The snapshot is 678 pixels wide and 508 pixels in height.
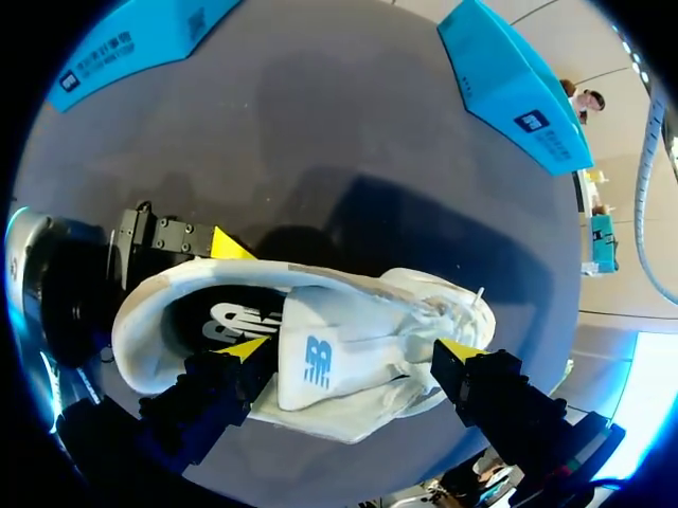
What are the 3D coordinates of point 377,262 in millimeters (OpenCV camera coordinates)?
(22, 3, 204)

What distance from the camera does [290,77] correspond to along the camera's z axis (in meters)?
0.174

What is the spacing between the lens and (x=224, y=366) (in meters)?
0.066

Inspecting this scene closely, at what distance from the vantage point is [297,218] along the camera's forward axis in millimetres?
180

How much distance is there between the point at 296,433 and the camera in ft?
0.570

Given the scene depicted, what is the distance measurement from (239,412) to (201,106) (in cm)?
25.5

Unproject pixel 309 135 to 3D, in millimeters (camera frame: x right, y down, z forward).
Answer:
(-41, -116, 183)

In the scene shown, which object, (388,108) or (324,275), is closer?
(324,275)

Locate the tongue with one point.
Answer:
(319,361)

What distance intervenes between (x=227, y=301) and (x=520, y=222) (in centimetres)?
40.4

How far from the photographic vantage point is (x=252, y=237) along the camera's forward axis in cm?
16.8

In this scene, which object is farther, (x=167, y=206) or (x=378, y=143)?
(x=378, y=143)

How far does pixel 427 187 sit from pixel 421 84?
0.169 m

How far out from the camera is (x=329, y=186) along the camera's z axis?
190 millimetres

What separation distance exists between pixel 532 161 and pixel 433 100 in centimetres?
28.6

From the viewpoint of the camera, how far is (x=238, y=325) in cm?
12.8

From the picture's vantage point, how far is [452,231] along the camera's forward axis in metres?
0.235

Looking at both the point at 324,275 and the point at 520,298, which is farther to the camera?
the point at 520,298
